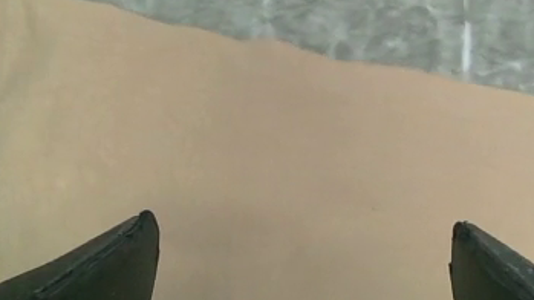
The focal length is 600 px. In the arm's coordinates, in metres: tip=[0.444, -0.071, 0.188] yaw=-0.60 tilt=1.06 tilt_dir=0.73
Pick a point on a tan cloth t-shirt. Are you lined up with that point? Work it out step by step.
Tan cloth t-shirt: pixel (306, 181)
Going straight down, the gripper lands at: (189, 234)
Offset right in the picture ≈ 0.063 m
Offset up in the picture ≈ 0.030 m
Picture right, in the arm's axes = (cos(yaw), sin(yaw)) = (cos(-0.60), sin(-0.60)) = (0.825, -0.565)
Picture up, in the arm's axes = (-sin(yaw), cos(yaw)) = (0.565, 0.825)
Move = offset right · picture right + offset up · picture up = 0.063 · (0.825, -0.565) + 0.030 · (0.565, 0.825) = (0.069, -0.011) m
Target = tip + move = (0.444, -0.071) + (0.069, -0.011) = (0.513, -0.082) m
Length of the move = √(0.069² + (-0.011)²) = 0.070 m
Lined up (within 0.02 m)? 0.070 ≥ 0.02, so no
